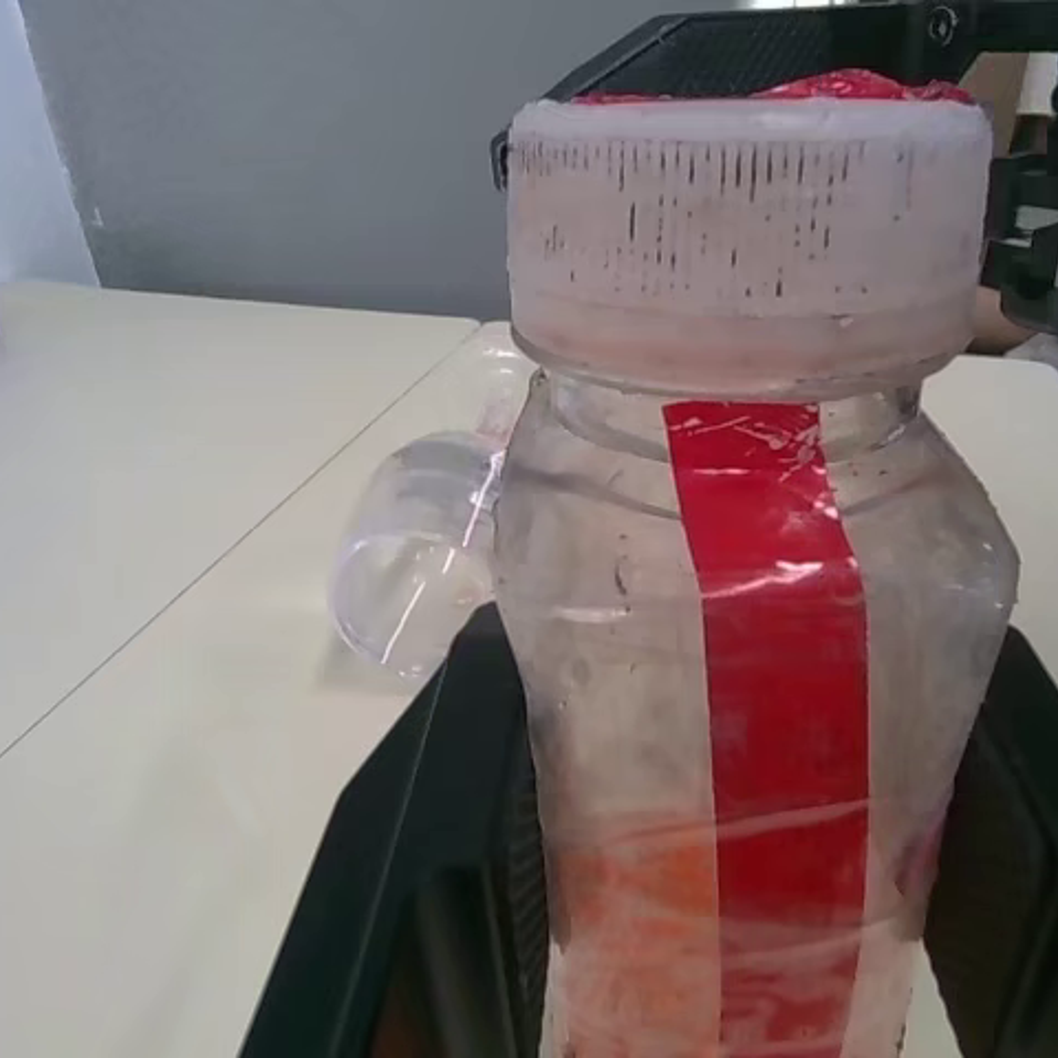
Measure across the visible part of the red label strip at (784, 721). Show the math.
Actual span ≈ 1.1 cm
Edges: (710, 728), (866, 714)
Span in pixels = √((866 - 710)² + (728 - 714)²) = 157 px
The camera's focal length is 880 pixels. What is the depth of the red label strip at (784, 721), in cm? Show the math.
Distance from the camera = focal length × actual span / span in pixels = 880 × 1.1 / 157 = 6.2 cm
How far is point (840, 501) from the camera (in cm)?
6.1
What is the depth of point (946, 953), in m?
0.070
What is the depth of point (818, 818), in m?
0.063
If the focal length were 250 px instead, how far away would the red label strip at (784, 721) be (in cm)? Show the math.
Distance from the camera = focal length × actual span / span in pixels = 250 × 1.1 / 157 = 1.8 cm
